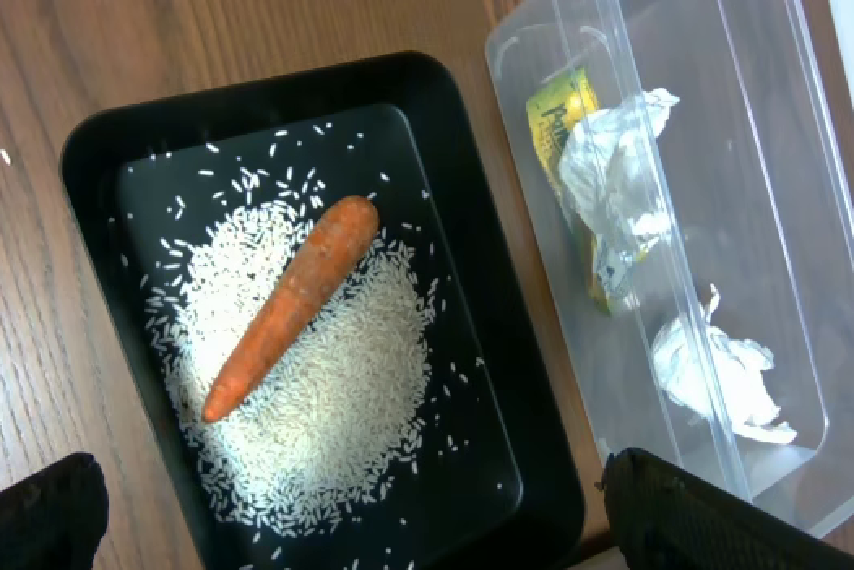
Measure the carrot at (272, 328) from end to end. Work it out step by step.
Real size ≈ 12.9 cm
Edges: (204, 420), (367, 202)
Size in the image = sqrt((367 - 204)^2 + (420 - 202)^2) = 272 px
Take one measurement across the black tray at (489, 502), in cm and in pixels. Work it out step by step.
Real size ≈ 19.2 cm
Edges: (141, 399), (515, 283)
Size in the image = sqrt((515 - 141)^2 + (399 - 283)^2) = 392 px
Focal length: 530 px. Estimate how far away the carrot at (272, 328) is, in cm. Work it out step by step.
Depth = focal length * real size / size in the image = 530 * 12.9 / 272 = 25.1 cm
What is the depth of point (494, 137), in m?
0.319
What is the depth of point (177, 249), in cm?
25.2
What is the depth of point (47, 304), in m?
0.235
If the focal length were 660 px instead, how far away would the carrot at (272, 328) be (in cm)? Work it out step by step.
Depth = focal length * real size / size in the image = 660 * 12.9 / 272 = 31.3 cm
